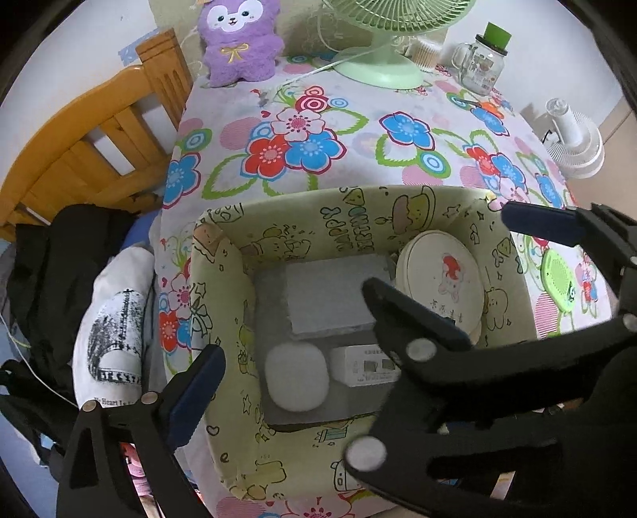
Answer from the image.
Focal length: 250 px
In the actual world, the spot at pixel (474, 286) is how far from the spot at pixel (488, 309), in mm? 21 millimetres
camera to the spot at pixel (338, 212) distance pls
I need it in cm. 13.7 centimetres
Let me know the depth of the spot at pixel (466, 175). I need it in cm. 25.7 centimetres
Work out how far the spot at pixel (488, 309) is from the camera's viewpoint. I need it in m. 0.146 metres
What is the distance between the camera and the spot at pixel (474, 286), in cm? 14.8 centimetres
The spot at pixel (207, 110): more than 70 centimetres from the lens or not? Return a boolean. false
